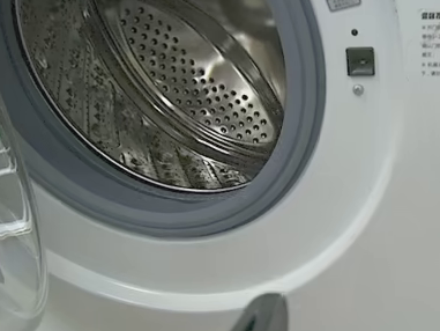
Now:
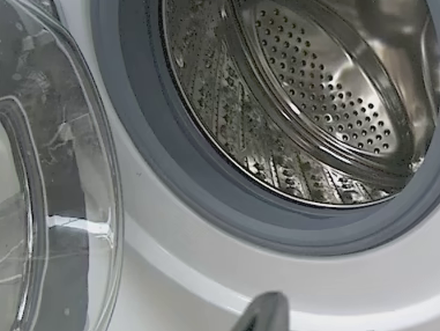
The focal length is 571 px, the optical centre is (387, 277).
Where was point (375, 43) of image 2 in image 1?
[242, 37]
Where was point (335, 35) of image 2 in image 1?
[202, 30]
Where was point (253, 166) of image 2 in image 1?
[130, 161]
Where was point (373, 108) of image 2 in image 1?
[247, 99]
